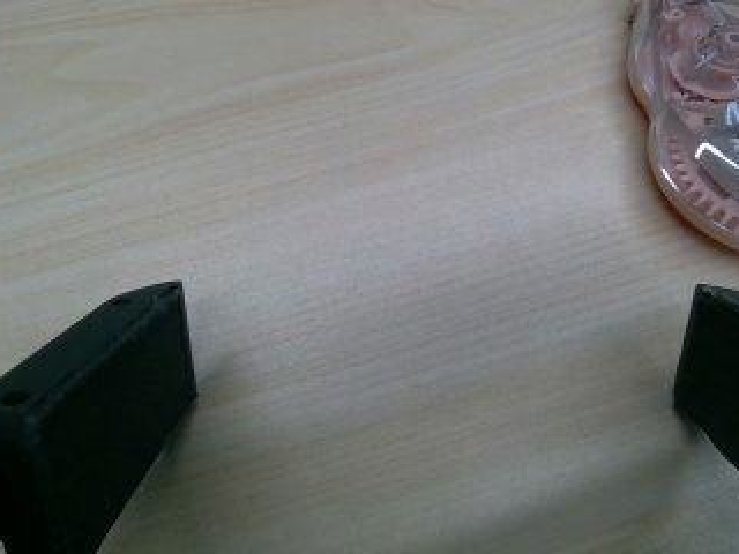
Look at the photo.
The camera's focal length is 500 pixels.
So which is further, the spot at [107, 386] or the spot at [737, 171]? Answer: The spot at [737, 171].
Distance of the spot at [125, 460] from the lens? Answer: 72 mm.
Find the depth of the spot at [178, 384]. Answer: 85 mm.
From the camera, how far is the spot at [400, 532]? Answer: 91 mm.
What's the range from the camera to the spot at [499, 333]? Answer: 104 mm.
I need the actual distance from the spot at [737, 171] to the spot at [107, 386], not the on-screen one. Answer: 126 mm.
